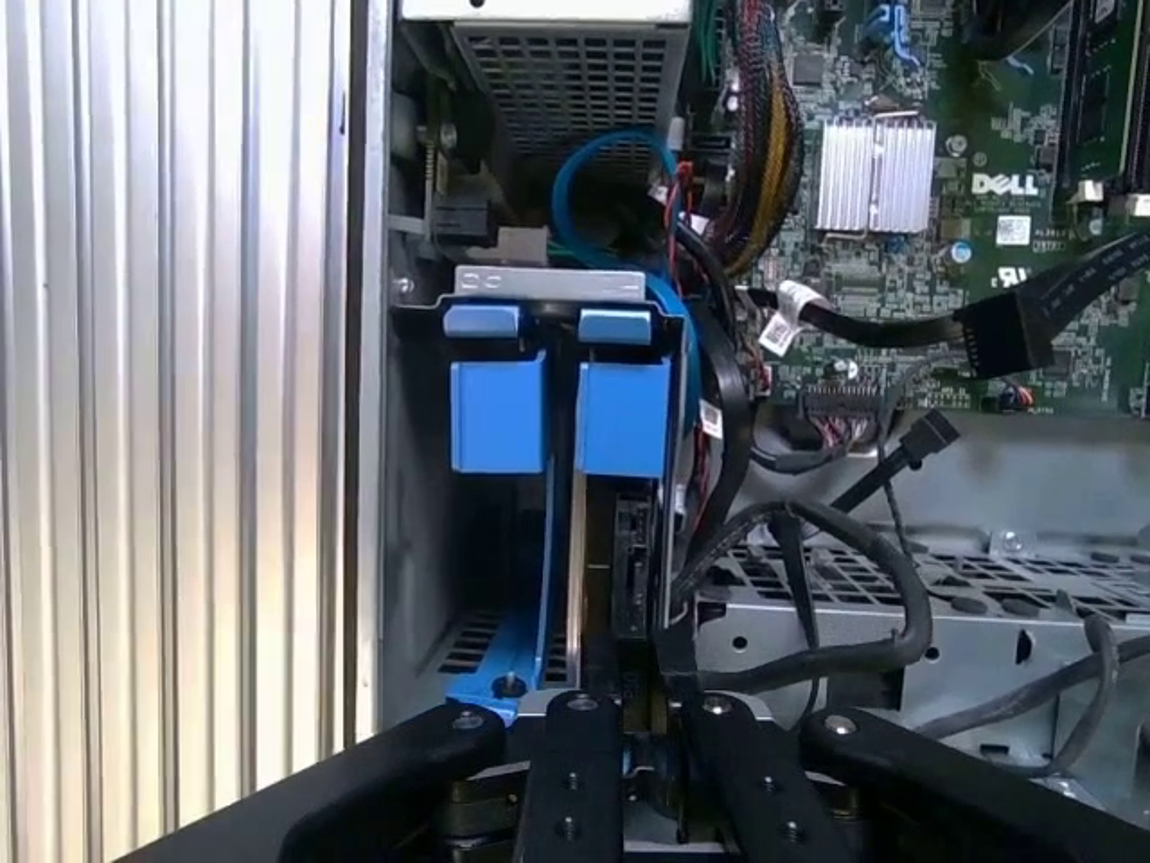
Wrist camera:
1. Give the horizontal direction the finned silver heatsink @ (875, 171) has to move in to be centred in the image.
Left
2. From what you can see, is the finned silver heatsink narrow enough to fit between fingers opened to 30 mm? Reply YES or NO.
NO
